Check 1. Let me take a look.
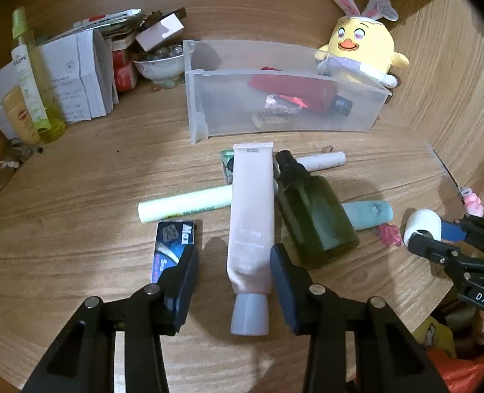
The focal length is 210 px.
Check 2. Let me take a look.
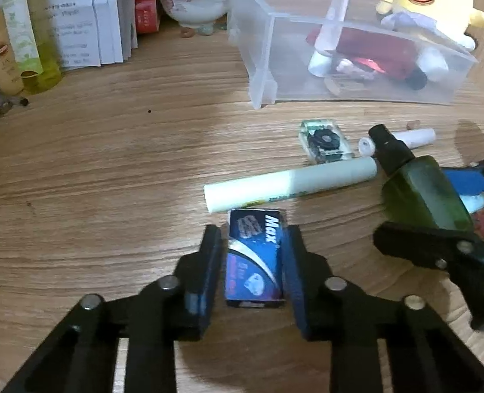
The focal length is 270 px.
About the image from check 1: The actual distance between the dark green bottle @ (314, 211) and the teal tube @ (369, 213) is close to 7.0 centimetres.
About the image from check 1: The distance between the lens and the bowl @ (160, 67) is 25.8 centimetres.
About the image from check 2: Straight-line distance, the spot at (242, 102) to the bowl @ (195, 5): 15.6 centimetres.
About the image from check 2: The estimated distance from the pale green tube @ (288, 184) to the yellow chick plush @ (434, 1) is 39.7 centimetres.
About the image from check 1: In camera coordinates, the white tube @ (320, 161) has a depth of 19.0 centimetres.
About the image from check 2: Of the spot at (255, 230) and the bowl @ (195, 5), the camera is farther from the bowl @ (195, 5).
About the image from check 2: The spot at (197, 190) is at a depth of 15.3 centimetres.
